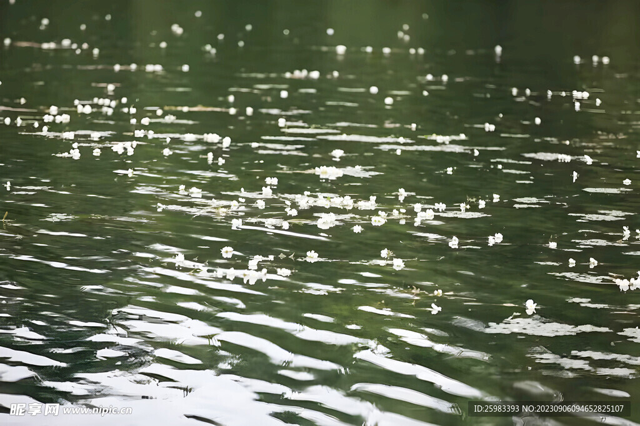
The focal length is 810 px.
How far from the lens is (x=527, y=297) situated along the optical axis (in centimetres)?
965

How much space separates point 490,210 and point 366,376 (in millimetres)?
6584

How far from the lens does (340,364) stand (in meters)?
7.70

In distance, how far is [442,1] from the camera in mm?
61719

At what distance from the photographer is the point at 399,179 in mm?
15281

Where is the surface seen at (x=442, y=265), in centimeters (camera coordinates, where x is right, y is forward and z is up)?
(160, 1065, -69)

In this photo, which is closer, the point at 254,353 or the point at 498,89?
the point at 254,353

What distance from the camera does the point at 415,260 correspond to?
35.4ft

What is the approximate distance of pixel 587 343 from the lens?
838 centimetres

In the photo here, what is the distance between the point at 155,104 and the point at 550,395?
642 inches

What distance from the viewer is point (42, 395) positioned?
6.78 metres

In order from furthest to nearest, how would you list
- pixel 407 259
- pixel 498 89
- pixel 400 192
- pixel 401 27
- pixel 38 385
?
1. pixel 401 27
2. pixel 498 89
3. pixel 400 192
4. pixel 407 259
5. pixel 38 385

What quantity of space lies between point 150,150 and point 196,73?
36.8ft

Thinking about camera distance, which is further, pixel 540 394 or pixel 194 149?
pixel 194 149

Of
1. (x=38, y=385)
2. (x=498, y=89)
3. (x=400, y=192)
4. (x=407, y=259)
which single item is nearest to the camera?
(x=38, y=385)

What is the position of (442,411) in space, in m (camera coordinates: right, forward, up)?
(1.04, 6.92, -1.68)

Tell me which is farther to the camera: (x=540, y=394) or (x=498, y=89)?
(x=498, y=89)

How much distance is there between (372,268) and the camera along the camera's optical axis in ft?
34.3

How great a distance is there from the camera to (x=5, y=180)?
13836 mm

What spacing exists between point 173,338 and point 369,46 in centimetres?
3100

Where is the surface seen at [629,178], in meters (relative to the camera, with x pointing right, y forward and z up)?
(6.03, 15.89, 0.68)

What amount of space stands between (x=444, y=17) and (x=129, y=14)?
1959 centimetres

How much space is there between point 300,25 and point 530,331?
37.6 metres
